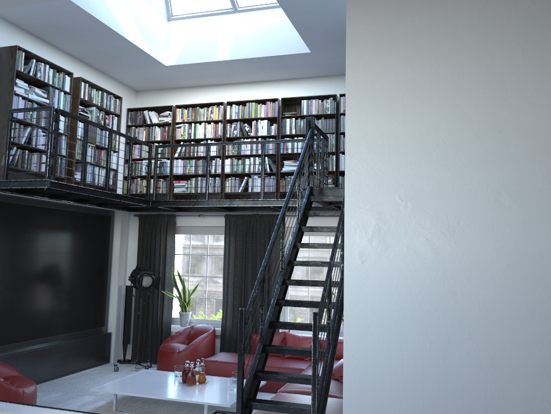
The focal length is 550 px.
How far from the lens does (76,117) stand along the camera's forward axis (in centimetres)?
647

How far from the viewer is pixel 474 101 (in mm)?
3337

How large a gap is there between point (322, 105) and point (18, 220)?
447 cm

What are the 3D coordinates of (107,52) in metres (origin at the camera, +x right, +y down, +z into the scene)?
(-2.36, -2.17, 7.63)

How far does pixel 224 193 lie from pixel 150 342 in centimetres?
265

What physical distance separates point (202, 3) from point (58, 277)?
442 cm

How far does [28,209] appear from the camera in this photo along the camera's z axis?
283 inches

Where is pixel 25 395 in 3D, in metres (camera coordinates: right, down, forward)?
(-2.46, 1.86, 5.46)

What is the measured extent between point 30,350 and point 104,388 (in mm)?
1570

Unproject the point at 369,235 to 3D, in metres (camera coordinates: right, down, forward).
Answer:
(0.59, 0.18, 3.45)

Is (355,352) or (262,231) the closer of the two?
(355,352)

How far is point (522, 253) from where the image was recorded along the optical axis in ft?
10.5

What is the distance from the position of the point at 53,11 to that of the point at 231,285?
453cm

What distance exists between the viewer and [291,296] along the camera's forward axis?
8.46 m

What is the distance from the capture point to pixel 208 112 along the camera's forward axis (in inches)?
344

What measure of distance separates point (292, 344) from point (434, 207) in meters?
4.70

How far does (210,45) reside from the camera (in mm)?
7934

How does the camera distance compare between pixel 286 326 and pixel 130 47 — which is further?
pixel 130 47

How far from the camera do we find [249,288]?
8386 mm

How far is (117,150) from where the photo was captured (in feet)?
27.7

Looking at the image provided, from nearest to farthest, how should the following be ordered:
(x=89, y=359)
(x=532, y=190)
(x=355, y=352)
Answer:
(x=532, y=190) < (x=355, y=352) < (x=89, y=359)

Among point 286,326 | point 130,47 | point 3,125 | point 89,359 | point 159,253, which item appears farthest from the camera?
point 159,253
